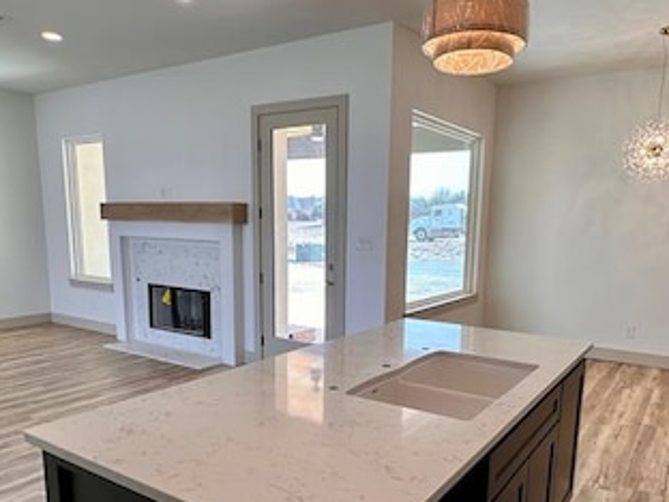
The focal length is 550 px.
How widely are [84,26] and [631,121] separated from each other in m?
4.68

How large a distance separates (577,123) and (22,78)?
5698 mm

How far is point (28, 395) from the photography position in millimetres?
4269

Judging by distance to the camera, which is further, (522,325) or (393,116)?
(522,325)

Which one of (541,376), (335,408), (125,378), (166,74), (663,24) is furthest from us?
(166,74)

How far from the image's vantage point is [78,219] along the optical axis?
23.1 ft

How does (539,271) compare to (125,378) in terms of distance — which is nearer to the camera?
(125,378)

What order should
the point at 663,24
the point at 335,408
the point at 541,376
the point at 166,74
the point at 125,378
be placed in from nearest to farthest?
the point at 335,408
the point at 541,376
the point at 663,24
the point at 125,378
the point at 166,74

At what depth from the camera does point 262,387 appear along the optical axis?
1795 millimetres

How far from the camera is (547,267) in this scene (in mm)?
5676

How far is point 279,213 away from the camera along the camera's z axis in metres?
4.92

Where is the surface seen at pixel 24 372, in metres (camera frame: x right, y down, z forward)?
(-2.75, 1.12, 4.95)

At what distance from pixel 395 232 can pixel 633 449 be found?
217cm

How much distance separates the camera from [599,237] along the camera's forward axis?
537 centimetres

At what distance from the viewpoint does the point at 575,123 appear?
18.0 feet

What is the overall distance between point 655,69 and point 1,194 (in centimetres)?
704

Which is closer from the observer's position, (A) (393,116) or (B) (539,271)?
(A) (393,116)

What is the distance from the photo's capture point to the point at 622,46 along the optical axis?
4.54 metres

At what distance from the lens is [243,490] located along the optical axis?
110cm

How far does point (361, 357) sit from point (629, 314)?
4.12 meters

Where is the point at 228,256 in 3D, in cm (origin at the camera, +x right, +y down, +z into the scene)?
(-95, 9, 513)

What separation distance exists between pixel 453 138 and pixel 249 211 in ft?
6.84

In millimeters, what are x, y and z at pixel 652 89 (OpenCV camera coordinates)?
(2868, -1405, 5095)
